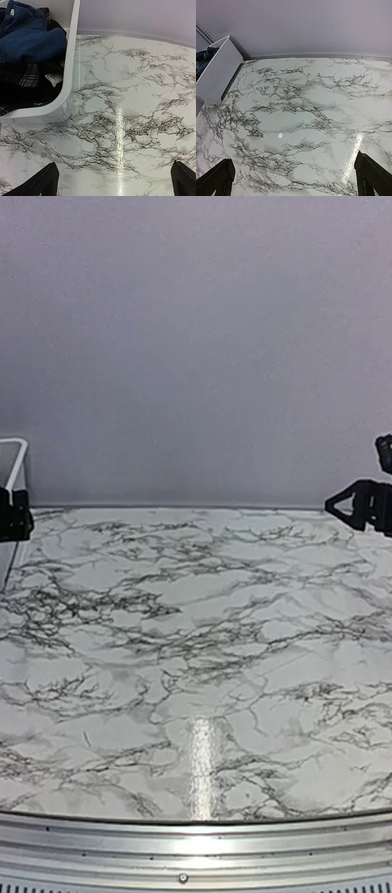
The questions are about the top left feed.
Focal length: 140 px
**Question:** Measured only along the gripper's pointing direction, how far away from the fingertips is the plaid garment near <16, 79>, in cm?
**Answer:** 10.9

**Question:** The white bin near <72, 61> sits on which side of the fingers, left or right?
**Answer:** left

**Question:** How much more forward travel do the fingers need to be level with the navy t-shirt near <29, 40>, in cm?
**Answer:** 14.2

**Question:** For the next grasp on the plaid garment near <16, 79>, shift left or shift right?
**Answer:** left

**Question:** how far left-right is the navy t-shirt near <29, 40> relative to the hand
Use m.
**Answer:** left by 0.138

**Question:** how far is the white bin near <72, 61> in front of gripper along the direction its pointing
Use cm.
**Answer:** 12.6

